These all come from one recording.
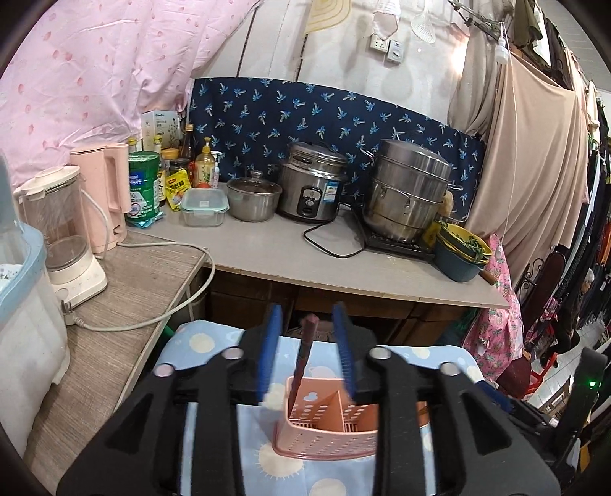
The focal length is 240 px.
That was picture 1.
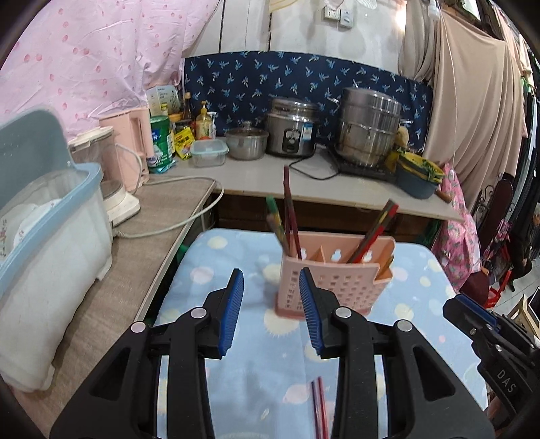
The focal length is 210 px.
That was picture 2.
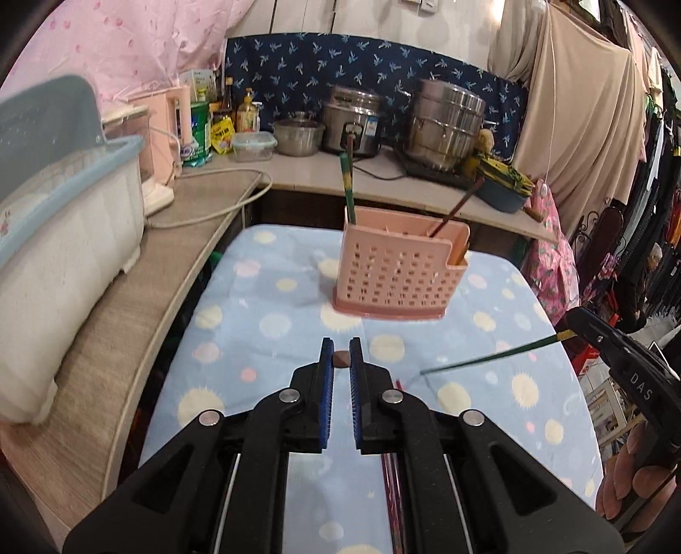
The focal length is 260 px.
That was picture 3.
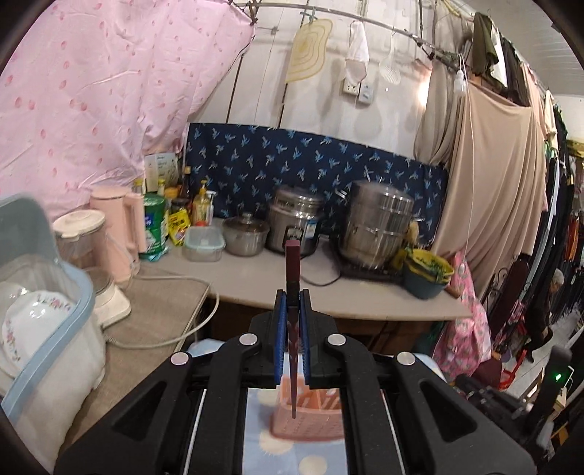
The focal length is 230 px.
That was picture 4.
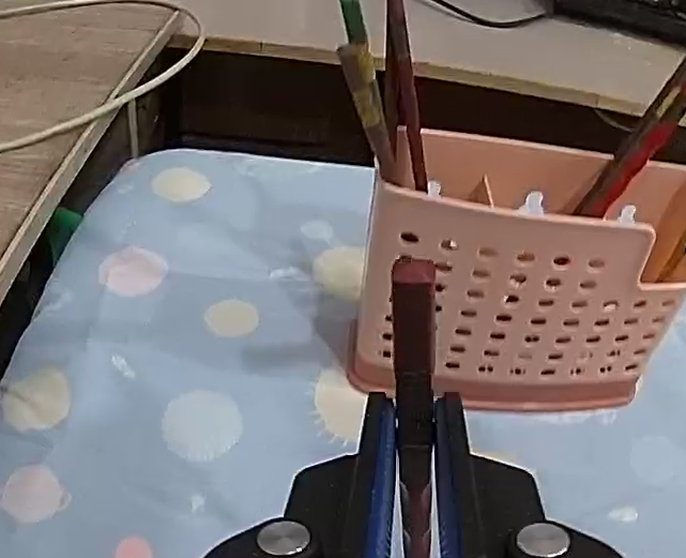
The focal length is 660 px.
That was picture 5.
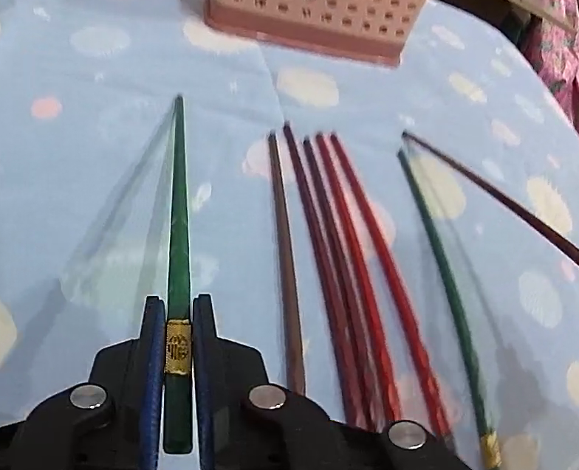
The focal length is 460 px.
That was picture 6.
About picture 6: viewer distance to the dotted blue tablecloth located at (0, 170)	0.205 m
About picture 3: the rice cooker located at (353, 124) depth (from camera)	0.810 m
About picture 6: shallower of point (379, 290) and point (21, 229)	point (21, 229)
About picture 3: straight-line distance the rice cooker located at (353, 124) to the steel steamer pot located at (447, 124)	0.325 m
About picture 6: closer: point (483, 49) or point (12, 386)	point (12, 386)
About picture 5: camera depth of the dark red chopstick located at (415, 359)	0.110 m
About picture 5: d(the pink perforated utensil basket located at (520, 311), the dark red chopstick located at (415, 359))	0.238 m
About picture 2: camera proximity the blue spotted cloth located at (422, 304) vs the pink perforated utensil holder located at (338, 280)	the pink perforated utensil holder
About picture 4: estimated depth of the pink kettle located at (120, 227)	0.450 m
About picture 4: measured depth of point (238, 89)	1.008 m
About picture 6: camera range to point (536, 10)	0.782 m
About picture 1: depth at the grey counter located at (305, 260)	0.632 m
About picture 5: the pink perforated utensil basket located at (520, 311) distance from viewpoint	0.335 m
